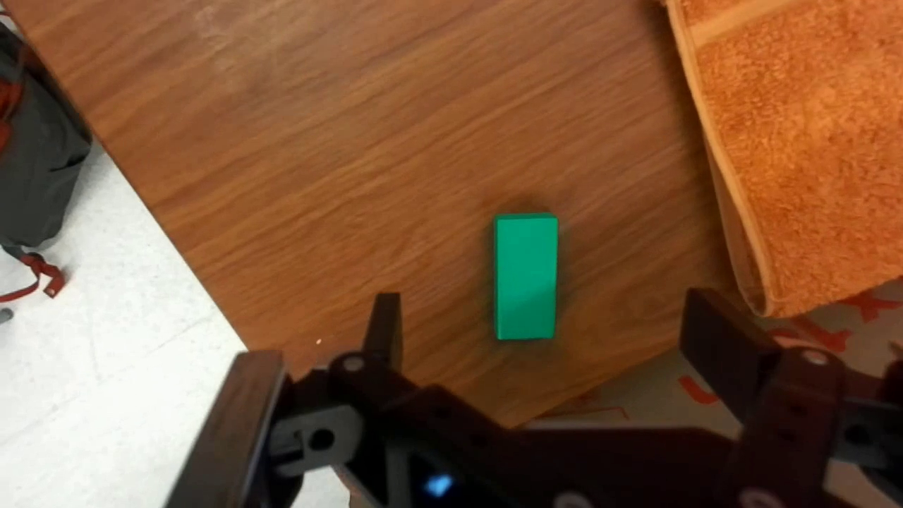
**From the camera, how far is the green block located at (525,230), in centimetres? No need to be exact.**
Roughly 25 centimetres.

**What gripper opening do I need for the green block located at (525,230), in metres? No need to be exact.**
Roughly 0.03 metres.

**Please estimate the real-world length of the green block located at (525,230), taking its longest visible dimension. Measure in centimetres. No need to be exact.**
Roughly 7 centimetres.

